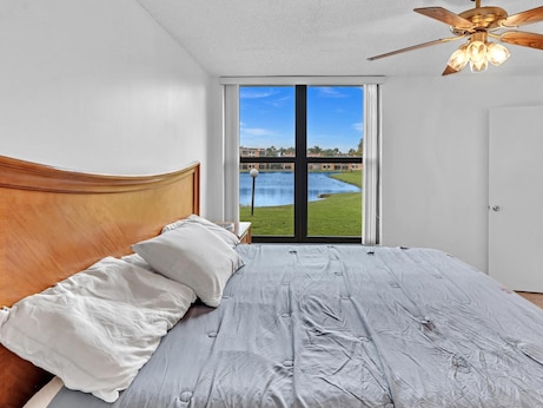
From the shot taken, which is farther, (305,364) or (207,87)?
(207,87)

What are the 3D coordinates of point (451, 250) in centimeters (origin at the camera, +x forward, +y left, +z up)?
(397, -192, -49)

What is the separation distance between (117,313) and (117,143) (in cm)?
106

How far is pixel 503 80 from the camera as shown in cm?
384

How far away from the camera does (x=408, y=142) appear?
3958mm

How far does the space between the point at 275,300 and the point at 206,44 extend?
7.10ft

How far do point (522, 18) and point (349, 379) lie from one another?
72.4 inches

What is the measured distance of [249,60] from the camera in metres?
3.41

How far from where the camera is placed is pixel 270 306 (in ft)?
5.56

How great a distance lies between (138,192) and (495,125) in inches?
140

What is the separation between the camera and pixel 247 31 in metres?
2.70

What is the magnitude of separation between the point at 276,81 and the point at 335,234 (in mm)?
1802

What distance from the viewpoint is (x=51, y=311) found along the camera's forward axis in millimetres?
1140

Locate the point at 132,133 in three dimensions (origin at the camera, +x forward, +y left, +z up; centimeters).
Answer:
(222, 79, 40)

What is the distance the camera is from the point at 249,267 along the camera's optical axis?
7.48 feet

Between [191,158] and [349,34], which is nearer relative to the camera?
[349,34]

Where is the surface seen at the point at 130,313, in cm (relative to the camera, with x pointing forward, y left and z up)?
(134, 48, -37)

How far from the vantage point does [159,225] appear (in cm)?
248

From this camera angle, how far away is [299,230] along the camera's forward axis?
4.29 m

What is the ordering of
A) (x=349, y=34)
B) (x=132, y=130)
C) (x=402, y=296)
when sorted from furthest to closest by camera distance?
(x=349, y=34) → (x=132, y=130) → (x=402, y=296)

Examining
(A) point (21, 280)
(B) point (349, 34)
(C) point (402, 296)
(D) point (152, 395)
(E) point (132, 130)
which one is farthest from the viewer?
(B) point (349, 34)

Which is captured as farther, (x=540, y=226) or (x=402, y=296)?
(x=540, y=226)

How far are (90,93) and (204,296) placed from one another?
1062 millimetres
